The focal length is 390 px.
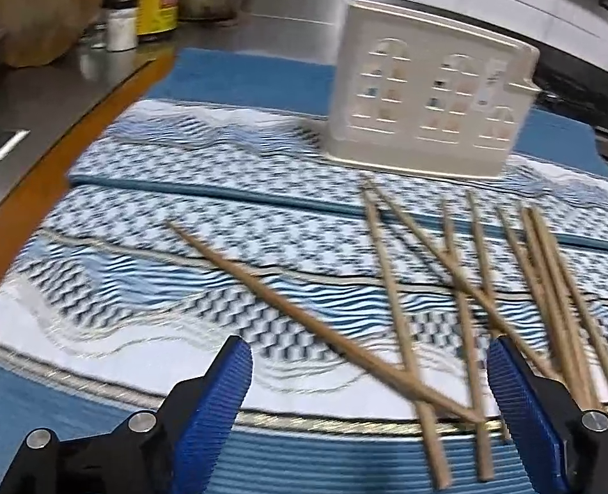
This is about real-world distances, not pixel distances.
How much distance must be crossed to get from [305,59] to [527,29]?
83.3 centimetres

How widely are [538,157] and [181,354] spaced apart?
18.69 inches

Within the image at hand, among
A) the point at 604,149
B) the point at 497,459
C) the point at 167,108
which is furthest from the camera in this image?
the point at 604,149

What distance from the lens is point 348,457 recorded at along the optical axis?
0.166 meters

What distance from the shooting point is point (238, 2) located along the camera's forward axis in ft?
2.880

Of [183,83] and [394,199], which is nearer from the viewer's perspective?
[394,199]

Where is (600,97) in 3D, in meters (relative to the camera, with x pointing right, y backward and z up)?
(0.815, -0.818, 0.429)

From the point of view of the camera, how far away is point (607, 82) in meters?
1.022

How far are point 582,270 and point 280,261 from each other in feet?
0.853

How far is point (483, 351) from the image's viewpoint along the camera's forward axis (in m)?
0.217

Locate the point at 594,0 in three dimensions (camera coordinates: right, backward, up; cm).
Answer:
(92.7, -85.5, 84.0)

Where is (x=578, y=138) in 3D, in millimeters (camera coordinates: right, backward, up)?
(434, -504, 176)

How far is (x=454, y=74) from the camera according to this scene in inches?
11.46

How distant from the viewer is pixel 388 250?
0.276m

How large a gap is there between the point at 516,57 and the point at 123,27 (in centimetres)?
67.8

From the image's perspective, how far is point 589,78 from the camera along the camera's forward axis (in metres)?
1.023

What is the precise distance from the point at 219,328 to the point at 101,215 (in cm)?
13.4

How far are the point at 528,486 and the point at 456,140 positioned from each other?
11.59 inches

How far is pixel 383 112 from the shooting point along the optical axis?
1.055 ft

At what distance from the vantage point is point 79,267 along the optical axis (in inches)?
9.04

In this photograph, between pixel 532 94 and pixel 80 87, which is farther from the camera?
pixel 80 87

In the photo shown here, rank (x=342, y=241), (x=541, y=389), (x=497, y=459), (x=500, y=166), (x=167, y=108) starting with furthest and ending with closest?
(x=167, y=108)
(x=500, y=166)
(x=342, y=241)
(x=497, y=459)
(x=541, y=389)

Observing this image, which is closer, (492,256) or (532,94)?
(492,256)
